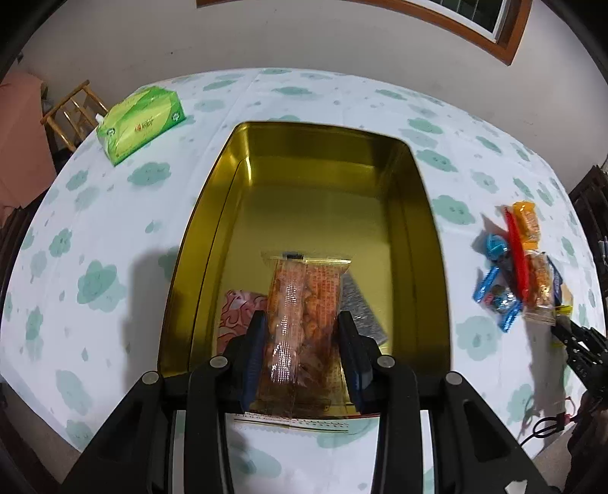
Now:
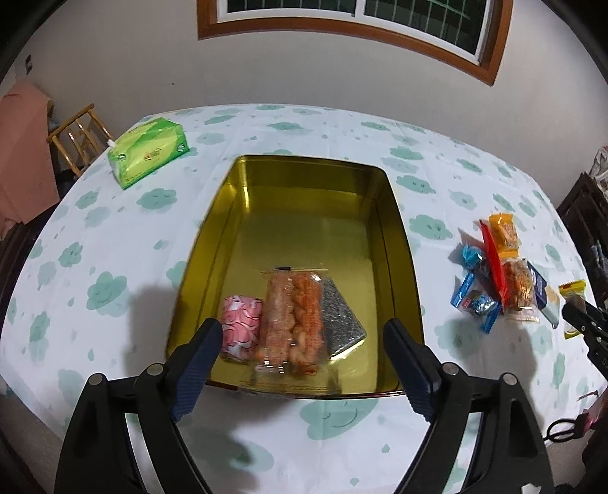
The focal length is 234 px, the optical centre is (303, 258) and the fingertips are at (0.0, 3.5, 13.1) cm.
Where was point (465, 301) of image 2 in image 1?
[487, 297]
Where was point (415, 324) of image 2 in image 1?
[441, 324]
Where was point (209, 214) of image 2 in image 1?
[206, 189]
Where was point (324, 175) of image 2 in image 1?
[337, 145]
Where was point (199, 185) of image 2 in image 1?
[196, 157]
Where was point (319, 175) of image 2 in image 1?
[331, 145]
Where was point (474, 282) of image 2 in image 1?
[498, 276]
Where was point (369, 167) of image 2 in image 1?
[388, 138]
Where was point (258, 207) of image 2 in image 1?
[263, 180]
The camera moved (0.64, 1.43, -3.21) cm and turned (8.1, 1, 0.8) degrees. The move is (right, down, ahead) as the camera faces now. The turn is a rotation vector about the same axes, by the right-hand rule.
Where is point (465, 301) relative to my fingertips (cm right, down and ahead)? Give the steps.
Same point in image 1: (487, 297)
Lens distortion: large, but it has little effect on this depth
With the camera's turn undone = (487, 297) rotated by (-8.1, -1, -0.8) degrees = (487, 329)
Shift in y = 329 − 301 = 28 px
Pixels from centre = 329 − 258 = 71 px
Depth = (focal length × move down − pixels from centre × move ahead) ÷ shift = (234 × 1.43 − 71 × (-3.21)) ÷ 28 = (334.62 − (-227.91)) ÷ 28 = 562.53 ÷ 28 = 20.1 cm
Right of the camera ≈ 17.1 cm
Down from the camera ≈ 4.5 cm
From the fingertips = (right, down, depth) − fingertips = (17.1, 4.5, 20.1) − (0.0, 3.5, 13.1) = (17.1, 1.0, 7.0) cm
Between the fingers? no
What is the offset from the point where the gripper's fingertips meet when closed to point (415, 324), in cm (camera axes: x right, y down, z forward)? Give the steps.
Same point in image 1: (441, 324)
Lens distortion: too large to triangulate
Depth by eye ≈ 15.4 cm
Right of the camera ≈ 8.3 cm
Down from the camera ≈ 4.9 cm
From the fingertips = (right, down, depth) − fingertips = (8.3, 4.9, 15.4) − (0.0, 3.5, 13.1) = (8.3, 1.4, 2.3) cm
Between the fingers? no
